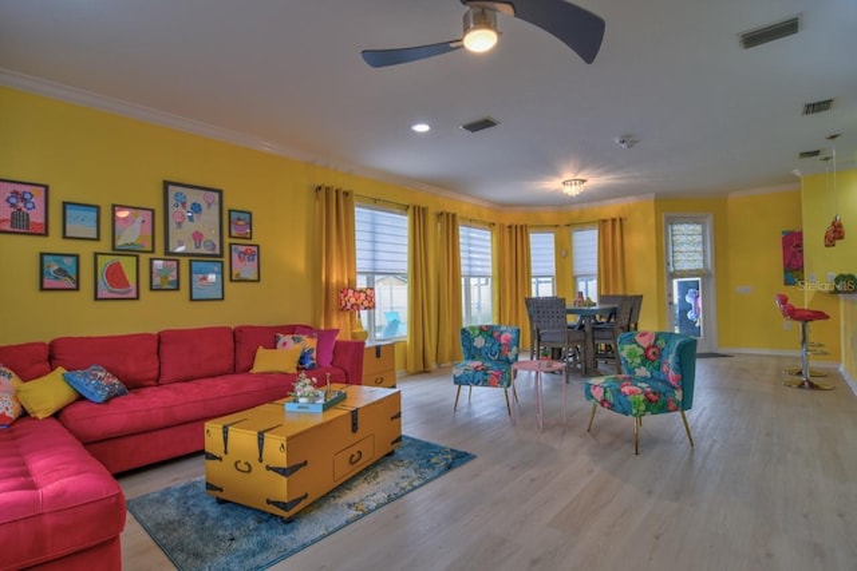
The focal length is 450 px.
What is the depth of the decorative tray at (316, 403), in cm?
269.3
